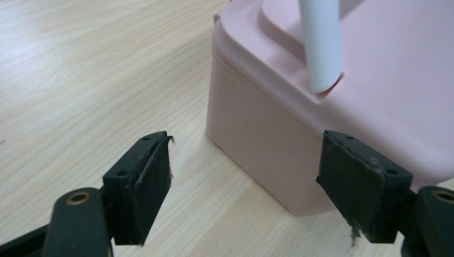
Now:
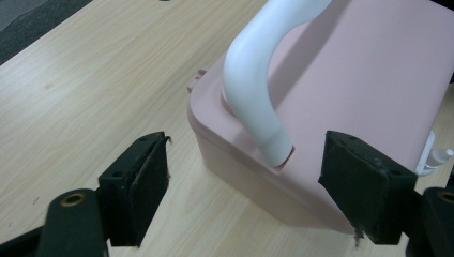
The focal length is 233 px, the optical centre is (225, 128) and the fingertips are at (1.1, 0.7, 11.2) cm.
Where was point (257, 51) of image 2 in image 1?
out of view
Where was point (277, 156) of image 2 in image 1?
[324, 80]
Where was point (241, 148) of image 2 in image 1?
[278, 71]
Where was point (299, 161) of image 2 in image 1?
[349, 86]
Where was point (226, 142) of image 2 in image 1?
[260, 63]
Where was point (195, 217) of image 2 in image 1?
[188, 191]
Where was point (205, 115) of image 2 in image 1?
[239, 32]
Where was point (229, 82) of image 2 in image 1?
out of view
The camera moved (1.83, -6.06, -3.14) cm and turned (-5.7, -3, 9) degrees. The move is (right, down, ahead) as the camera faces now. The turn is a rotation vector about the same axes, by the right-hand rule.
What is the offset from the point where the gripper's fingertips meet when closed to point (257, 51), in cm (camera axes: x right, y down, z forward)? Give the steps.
In image 1: out of view, so can't triangulate
Estimated depth: about 10.5 cm
Right of the camera = (x - centre x) * depth / focal length = (257 - 225) * 10.5 / 233 = 1.4 cm
Down from the camera = (y - centre y) * depth / focal length = (51 - 128) * 10.5 / 233 = -3.5 cm
Offset = (right, down, depth) - fingertips = (1.4, -3.5, 10.5) - (1.1, 0.7, 11.2) = (0.3, -4.2, -0.7) cm
Would closing now pinch that exact spot? no
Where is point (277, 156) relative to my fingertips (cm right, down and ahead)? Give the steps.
In image 1: (324, 80)
Lens distortion: small
With the camera's turn undone = (324, 80) rotated by (5.7, 3, -9) degrees = (331, 37)
Shift in y = 37 - 156 = -119 px
Pixels from centre = 37 - 128 = -91 px
Depth = (focal length * move down - pixels from centre * move ahead) / shift = (233 * (-6.06) - (-91) * (-3.14)) / (-119) = (-1411.98 - 285.74) / (-119) = -1697.72 / (-119) = 14.3 cm
Right of the camera = (x - centre x) * depth / focal length = (277 - 225) * 14.3 / 233 = 3.2 cm
Down from the camera = (y - centre y) * depth / focal length = (156 - 128) * 14.3 / 233 = 1.7 cm
Offset = (right, down, depth) - fingertips = (3.2, 1.7, 14.3) - (1.1, 0.7, 11.2) = (2.1, 1.0, 3.1) cm
Would closing now pinch that exact spot? no
